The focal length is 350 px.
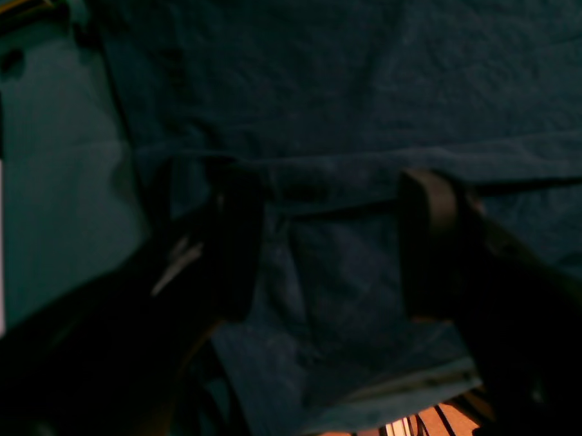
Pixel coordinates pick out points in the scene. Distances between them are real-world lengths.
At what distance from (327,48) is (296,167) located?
0.292 feet

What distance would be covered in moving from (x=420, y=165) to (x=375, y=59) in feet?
0.272

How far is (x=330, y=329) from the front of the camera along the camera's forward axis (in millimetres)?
210

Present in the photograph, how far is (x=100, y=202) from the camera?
0.223 metres

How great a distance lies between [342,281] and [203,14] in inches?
7.84

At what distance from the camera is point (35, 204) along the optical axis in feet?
0.729

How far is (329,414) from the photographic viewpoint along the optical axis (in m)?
0.203

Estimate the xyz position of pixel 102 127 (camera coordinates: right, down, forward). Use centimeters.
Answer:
(-11.2, -5.5, 23.1)

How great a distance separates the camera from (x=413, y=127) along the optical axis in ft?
0.771

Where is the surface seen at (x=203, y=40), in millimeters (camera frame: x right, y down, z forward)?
(-56, -117, 242)

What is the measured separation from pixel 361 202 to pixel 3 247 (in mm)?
206

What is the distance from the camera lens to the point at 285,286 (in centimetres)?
21.5

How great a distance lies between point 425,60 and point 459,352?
0.668 feet

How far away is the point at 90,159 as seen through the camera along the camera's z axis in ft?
0.746

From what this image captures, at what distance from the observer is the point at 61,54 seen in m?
0.238

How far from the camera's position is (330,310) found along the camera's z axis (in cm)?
21.2

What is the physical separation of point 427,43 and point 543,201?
0.466ft

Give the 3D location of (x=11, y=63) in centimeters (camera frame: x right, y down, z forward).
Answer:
(-16.6, -9.2, 23.6)
